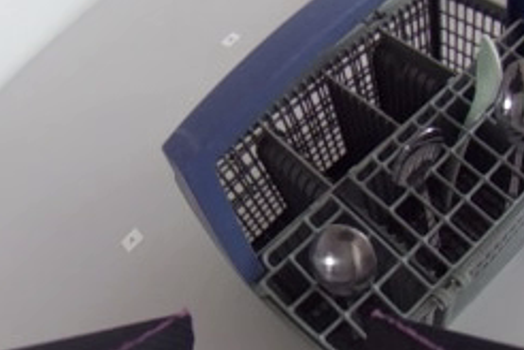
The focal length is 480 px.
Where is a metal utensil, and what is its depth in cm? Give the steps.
Position in the image: (339, 250)
Edge pixels: (342, 225), (342, 295)
Span in pixels = 295 − 225 = 70 px
True span ≈ 3.1 cm
Depth = focal length × true span / span in pixels = 480 × 3.1 / 70 = 21.3 cm
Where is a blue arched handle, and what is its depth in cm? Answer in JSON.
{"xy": [280, 65], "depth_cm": 14.9}
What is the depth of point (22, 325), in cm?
39.3
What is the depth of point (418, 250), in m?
0.210
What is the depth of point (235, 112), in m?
0.148
